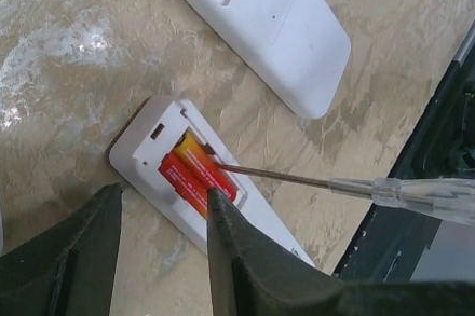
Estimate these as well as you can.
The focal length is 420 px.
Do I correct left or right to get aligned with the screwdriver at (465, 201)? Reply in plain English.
With respect to the fingers, the screwdriver at (465, 201) is located on the right.
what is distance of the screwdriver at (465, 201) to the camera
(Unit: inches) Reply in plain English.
The distance from the camera to the screwdriver at (465, 201) is 4.2 inches.
